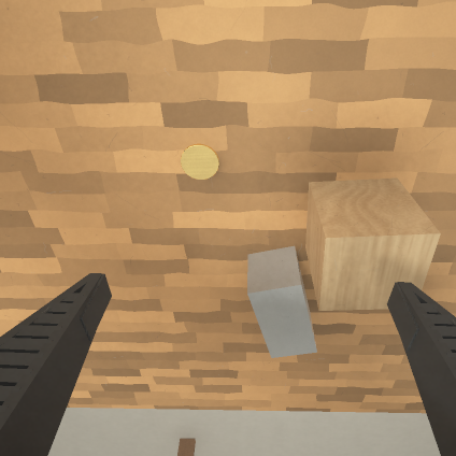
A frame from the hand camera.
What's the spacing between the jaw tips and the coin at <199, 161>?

8 cm.

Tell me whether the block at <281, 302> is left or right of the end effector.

Right.

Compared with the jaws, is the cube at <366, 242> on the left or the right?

Right.

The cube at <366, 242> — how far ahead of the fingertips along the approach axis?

3 cm.

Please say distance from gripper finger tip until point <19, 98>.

14 cm.

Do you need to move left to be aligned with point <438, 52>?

No.

